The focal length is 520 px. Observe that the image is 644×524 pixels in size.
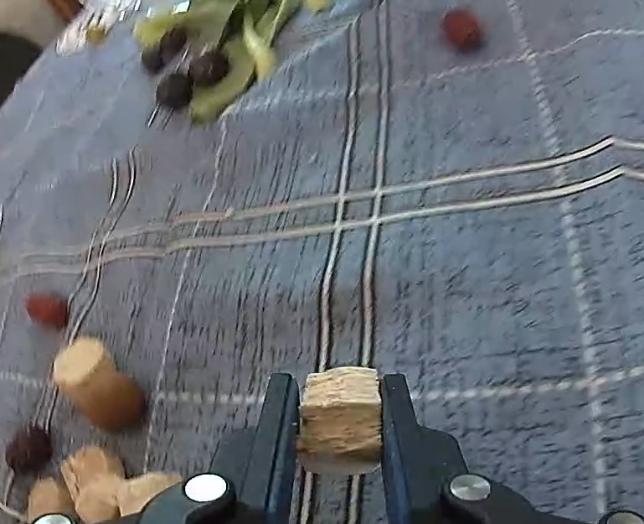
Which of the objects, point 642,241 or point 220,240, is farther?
point 220,240

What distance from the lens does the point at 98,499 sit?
0.15 metres

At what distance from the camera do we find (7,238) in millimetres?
329

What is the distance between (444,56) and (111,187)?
8.07 inches

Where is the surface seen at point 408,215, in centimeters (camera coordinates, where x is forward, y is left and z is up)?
(19.1, -3.2, 1.8)

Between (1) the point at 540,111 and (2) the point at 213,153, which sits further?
(2) the point at 213,153

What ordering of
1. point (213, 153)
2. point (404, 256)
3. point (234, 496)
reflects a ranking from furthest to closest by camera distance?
1. point (213, 153)
2. point (404, 256)
3. point (234, 496)

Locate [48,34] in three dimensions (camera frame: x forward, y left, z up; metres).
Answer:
(1.420, 0.911, 0.746)

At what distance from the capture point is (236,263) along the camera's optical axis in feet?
0.70

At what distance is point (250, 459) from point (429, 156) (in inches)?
5.82

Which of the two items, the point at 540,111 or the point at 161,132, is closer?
the point at 540,111

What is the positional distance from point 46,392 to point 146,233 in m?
0.10

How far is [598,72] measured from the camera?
0.613 ft

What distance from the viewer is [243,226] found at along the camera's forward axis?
0.730ft

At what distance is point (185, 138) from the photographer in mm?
281

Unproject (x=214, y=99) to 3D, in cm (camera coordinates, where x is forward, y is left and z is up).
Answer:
(27.8, 6.1, 9.2)

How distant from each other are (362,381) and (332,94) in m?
0.17

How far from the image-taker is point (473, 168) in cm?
19.0

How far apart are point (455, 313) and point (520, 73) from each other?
0.12m

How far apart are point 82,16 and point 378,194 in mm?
577

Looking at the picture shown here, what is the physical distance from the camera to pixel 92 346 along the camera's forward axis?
21.1cm

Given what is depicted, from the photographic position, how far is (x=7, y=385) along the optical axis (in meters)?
0.24

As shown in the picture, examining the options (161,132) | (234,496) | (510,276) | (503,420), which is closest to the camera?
(234,496)
